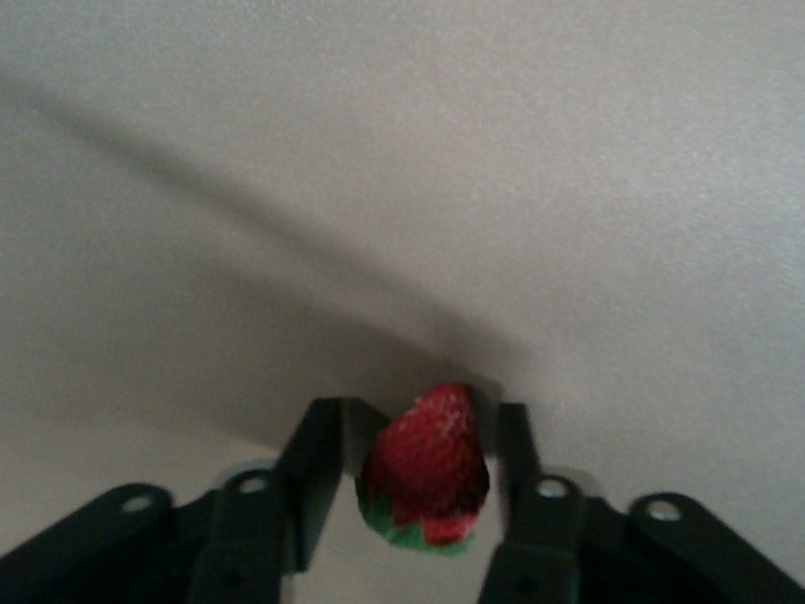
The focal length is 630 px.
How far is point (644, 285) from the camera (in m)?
0.15
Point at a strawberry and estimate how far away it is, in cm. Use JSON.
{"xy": [422, 487], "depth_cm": 13.9}
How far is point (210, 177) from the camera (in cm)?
14.3
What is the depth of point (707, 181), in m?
0.15
